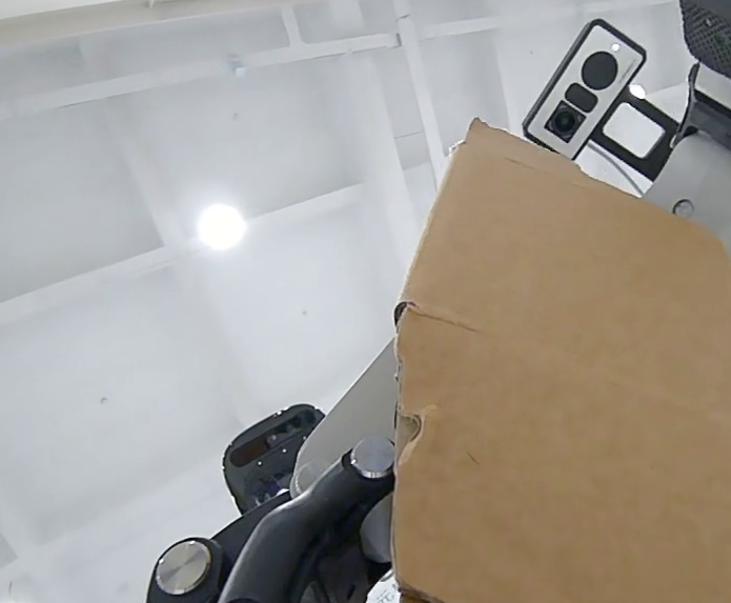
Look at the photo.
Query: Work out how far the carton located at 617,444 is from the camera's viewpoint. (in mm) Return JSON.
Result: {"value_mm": 67}
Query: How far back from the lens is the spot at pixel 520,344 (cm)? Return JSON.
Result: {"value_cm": 8.0}
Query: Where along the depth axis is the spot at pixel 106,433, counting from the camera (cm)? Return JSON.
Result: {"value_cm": 393.7}
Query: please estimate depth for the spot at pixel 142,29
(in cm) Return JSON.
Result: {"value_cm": 345.0}
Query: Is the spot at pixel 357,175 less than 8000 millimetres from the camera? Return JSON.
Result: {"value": true}
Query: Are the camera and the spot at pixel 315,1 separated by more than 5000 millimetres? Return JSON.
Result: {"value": false}
